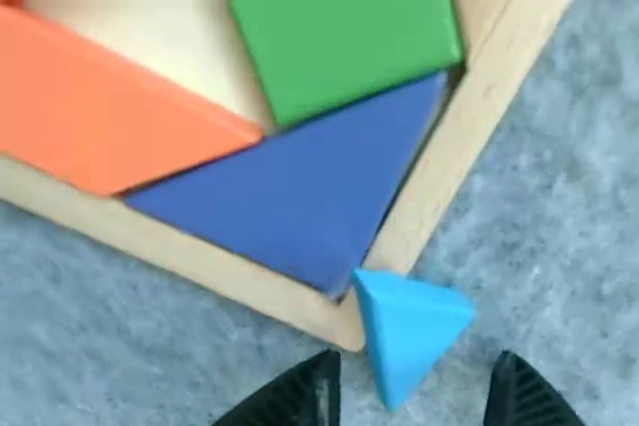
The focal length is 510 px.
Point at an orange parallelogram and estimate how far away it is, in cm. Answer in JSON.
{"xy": [88, 117], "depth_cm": 9.3}
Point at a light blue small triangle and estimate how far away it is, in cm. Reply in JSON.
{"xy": [413, 320], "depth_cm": 10.1}
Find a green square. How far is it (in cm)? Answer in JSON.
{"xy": [323, 55], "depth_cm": 8.7}
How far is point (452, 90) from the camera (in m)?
0.092
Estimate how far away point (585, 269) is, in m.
0.112
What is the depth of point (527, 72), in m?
0.089
